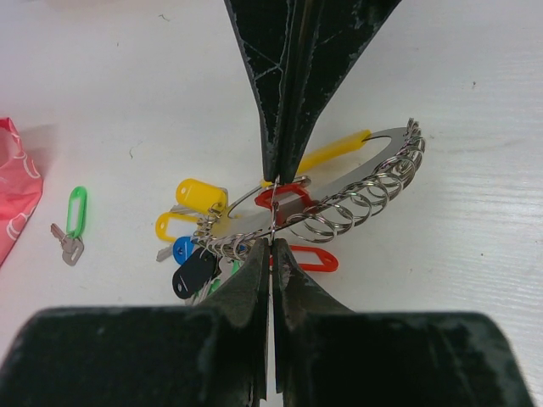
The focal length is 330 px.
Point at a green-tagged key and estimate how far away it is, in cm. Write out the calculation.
Location: (78, 197)
Edges: (74, 238), (78, 186)
Apparent span = √((78 − 74)² + (238 − 186)²) = 52 px
Real span ≈ 4.8 cm
Depth = focal length × real span / apparent span = 330 × 4.8 / 52 = 30.5 cm
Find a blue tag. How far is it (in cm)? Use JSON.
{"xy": [183, 248], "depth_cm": 24.3}
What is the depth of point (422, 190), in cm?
19.5
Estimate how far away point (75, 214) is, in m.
0.298
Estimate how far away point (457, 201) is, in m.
0.187
